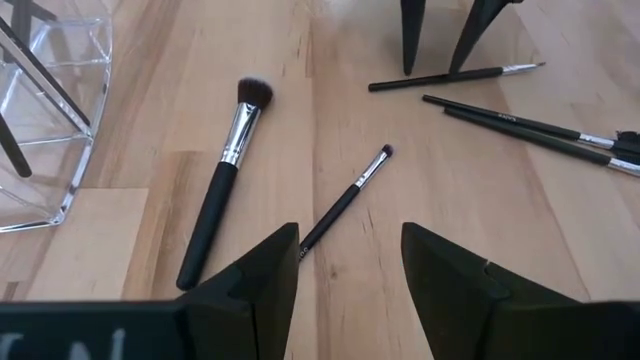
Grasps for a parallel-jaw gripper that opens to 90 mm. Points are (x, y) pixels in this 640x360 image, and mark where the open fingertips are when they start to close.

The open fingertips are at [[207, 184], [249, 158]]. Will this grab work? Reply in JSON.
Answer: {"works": false, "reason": "slips"}

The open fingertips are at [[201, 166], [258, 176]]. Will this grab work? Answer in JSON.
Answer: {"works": true}

